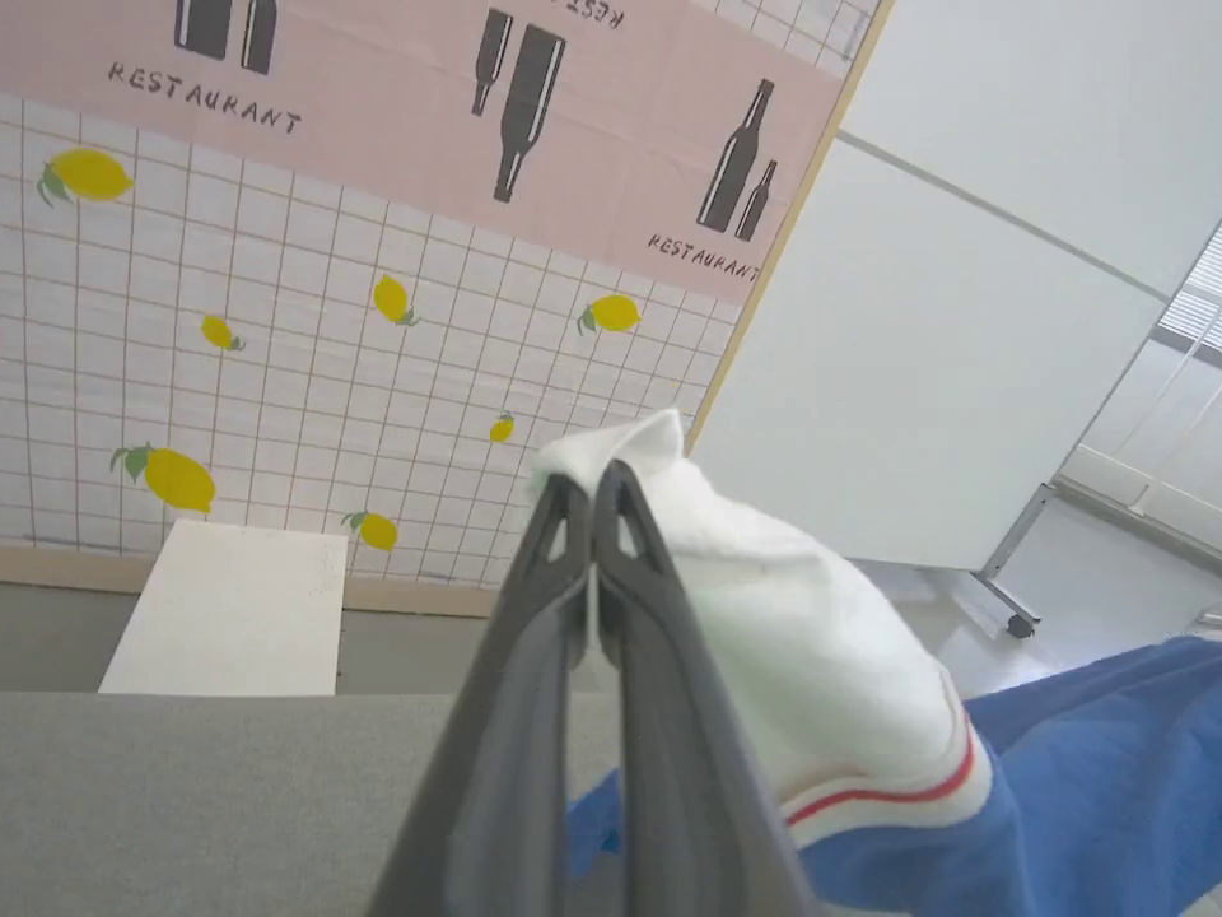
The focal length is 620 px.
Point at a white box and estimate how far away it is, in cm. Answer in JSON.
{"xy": [228, 613], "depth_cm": 71.9}
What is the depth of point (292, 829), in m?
0.337
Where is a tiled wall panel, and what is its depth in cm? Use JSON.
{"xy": [10, 320], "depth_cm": 64.9}
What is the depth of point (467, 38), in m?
0.641
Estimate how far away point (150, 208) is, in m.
0.636
